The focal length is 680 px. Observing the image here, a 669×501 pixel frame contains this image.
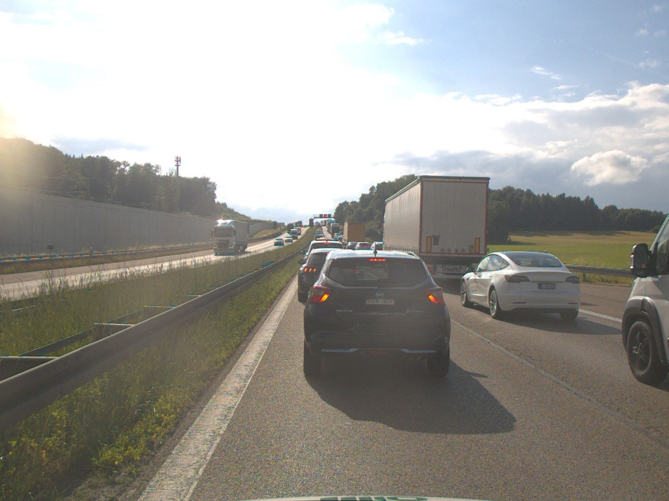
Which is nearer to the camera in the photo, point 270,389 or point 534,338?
point 270,389

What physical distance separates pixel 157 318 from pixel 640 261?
5.44 meters

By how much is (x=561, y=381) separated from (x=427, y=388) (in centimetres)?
170

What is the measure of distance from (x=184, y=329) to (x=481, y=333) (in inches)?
219

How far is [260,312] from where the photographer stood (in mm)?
14831

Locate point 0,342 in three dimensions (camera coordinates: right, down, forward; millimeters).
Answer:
(-2874, 752, 5833)

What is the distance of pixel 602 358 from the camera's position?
31.2 ft

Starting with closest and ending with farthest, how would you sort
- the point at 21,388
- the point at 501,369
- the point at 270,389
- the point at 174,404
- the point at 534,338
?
1. the point at 21,388
2. the point at 174,404
3. the point at 270,389
4. the point at 501,369
5. the point at 534,338

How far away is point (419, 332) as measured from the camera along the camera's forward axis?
745 centimetres

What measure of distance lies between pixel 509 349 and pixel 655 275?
2.97m

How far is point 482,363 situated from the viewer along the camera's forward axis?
8.86 metres

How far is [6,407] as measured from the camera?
3.99 metres

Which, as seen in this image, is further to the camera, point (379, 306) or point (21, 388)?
point (379, 306)

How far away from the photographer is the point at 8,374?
4.57 m

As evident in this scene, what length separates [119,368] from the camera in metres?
6.05

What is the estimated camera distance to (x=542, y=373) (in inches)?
326

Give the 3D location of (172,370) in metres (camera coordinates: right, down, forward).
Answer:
(-1.59, 1.12, 6.66)

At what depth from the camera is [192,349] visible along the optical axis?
25.3 feet

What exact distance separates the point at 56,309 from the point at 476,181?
19477 mm

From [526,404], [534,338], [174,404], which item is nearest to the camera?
[174,404]

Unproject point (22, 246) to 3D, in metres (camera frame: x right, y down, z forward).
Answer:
(-25.97, -0.31, 56.33)

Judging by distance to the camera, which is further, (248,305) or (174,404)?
(248,305)

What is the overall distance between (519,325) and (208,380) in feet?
25.4
